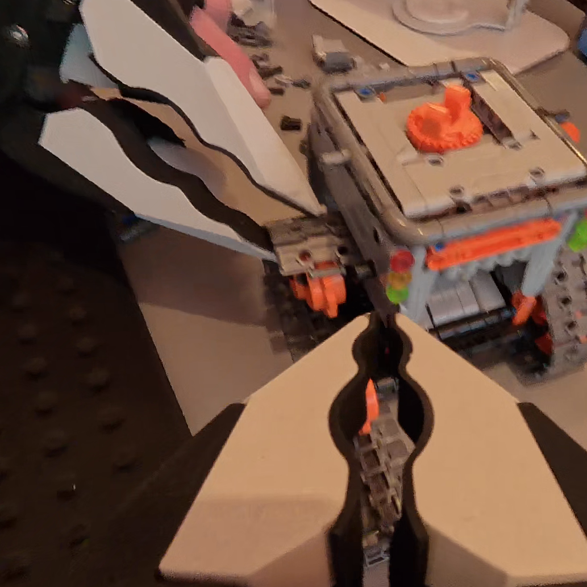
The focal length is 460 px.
camera to the spot at <355, 532> distance pls
A rough figure will do. Don't use digits.
Answer:
Seven centimetres.
How far apart, point to point, are the spot at <12, 584> and the spot at <468, 124>? A rough figure will do. Don't use digits.
Answer:
Twenty-five centimetres.
Which object has the greater depth, the spot at <362, 17> or the spot at <36, 227>?
Answer:
The spot at <362, 17>.
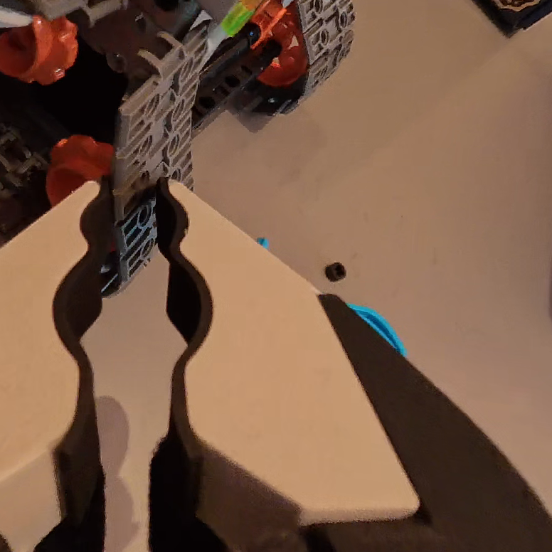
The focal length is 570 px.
camera to the spot at <198, 296> distance pls
A rough figure will do. Don't use digits.
Answer:
Ten centimetres.
How far apart, point to point, are the spot at <82, 451> and the spot at <198, 296>? A rough figure will do. Don't use digits.
Answer:
Three centimetres.
Which object has the greater depth, the spot at <137, 533> or the spot at <287, 97>?
Answer:
The spot at <287, 97>.
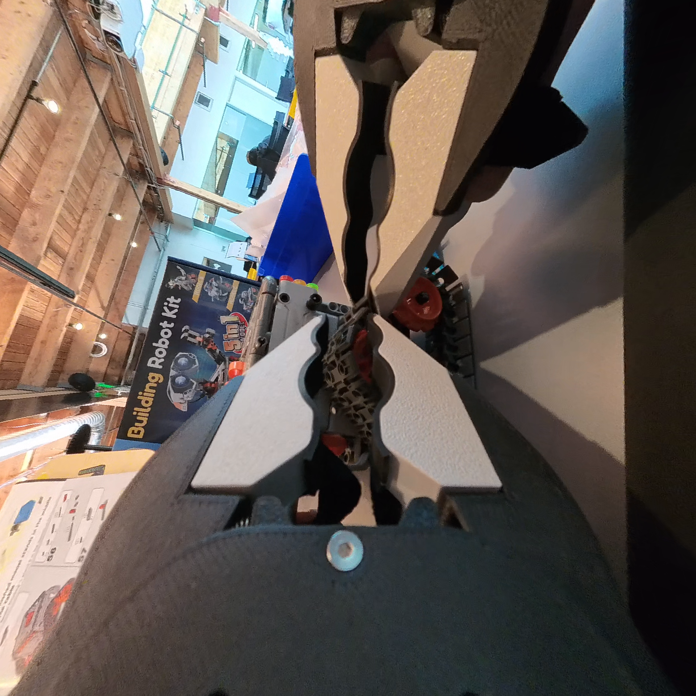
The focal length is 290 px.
camera to the spot at <494, 160> distance pls
A rough figure will do. Don't use digits.
Answer:
Ten centimetres.
How far apart, point to point, are the spot at <138, 32> and the spot at <100, 36>? A rough figure will do. Don't use digits.
Answer:
Ninety centimetres.
Which object has the greater depth, the spot at <675, 293> or the spot at <138, 32>?
Answer:
The spot at <138, 32>.
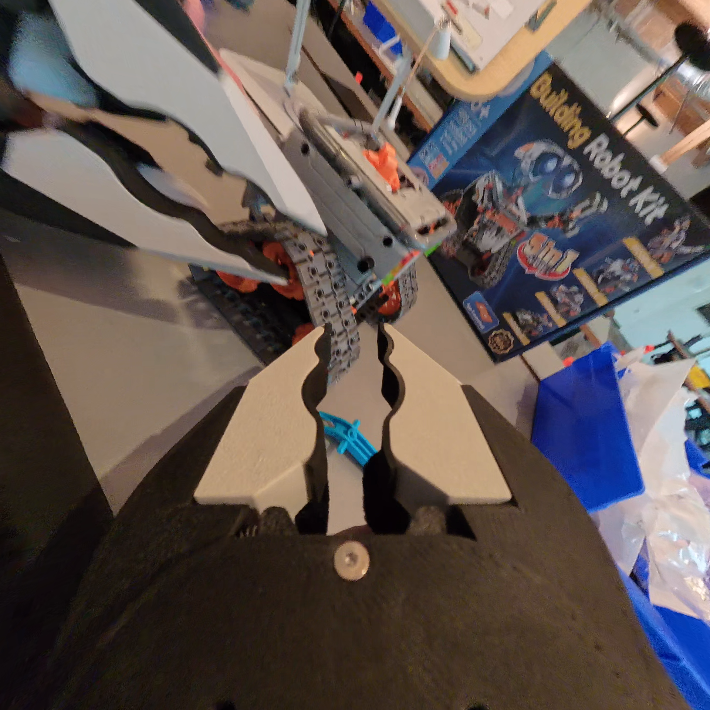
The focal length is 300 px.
camera to the spot at <309, 60> distance pls
A rough figure will do. Don't use digits.
Answer:
Fifty-seven centimetres.
How far apart, point to point, are the spot at <309, 60> and the spot at <13, 467>? A rough figure will do. Don't use digits.
Answer:
Seventy-seven centimetres.
Which object has the greater depth, the spot at <276, 456> or the spot at <13, 467>?
Answer:
The spot at <13, 467>.
